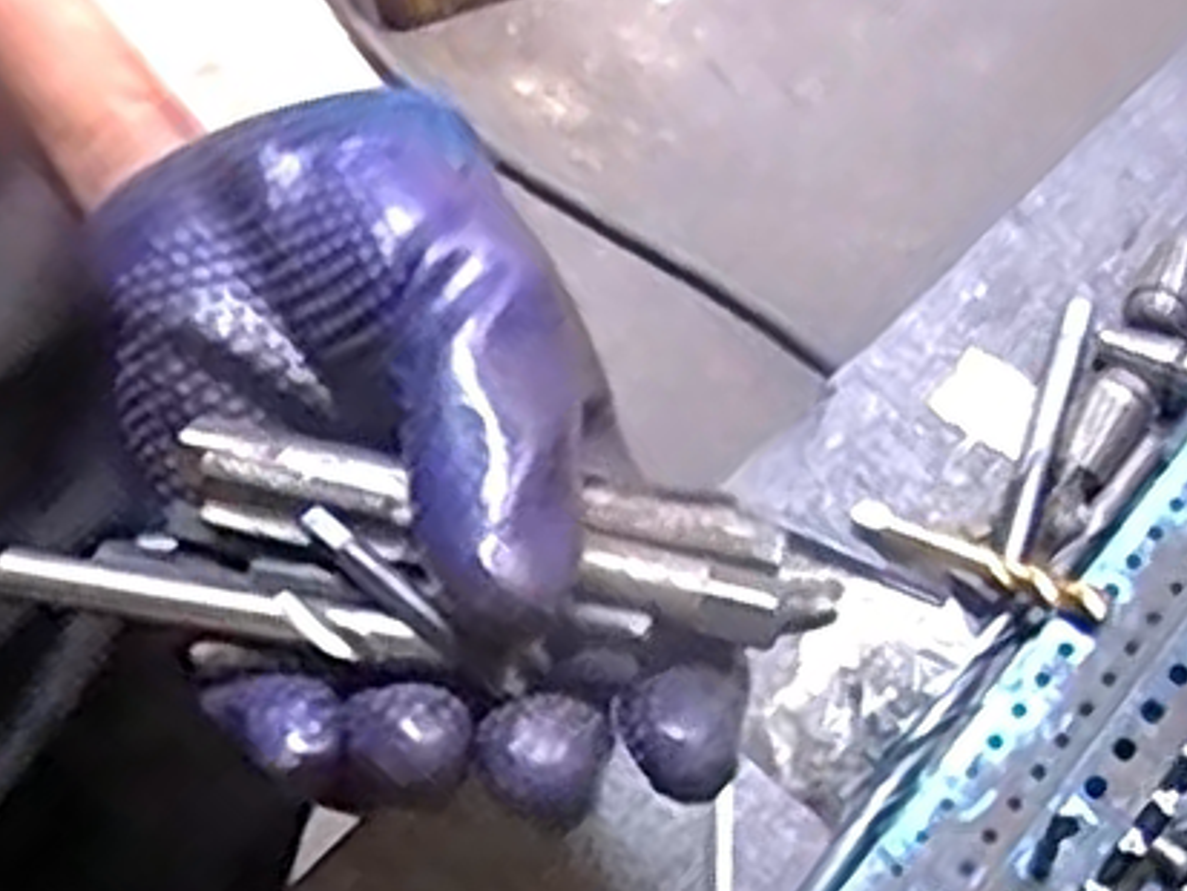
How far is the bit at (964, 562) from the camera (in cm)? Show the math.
Opposite edges: (850, 517), (1108, 617)
True span: about 7.8 cm
Span in pixels = sqrt((1108 - 850)^2 + (617 - 517)^2) = 277 px
Focal length: about 1640 px
Distance from the camera = focal length * true span / span in pixels = 1640 * 7.8 / 277 = 46.2 cm
